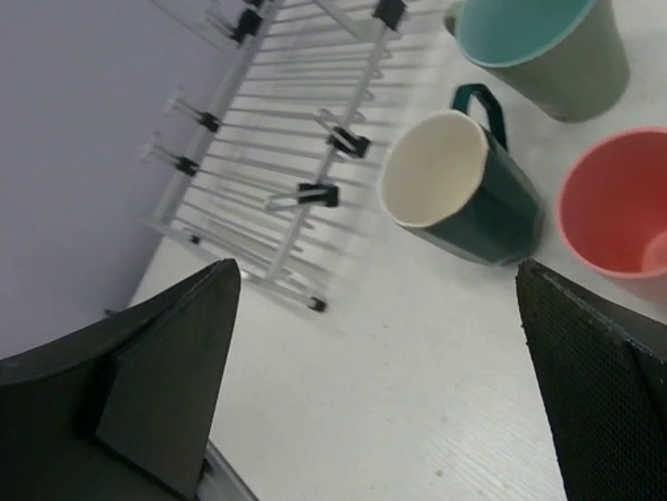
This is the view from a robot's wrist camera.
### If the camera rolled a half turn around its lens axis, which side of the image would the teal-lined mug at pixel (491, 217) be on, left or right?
left

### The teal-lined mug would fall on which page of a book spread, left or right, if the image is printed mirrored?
left

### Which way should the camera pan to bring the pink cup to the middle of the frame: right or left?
right

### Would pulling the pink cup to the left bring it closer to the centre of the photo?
yes

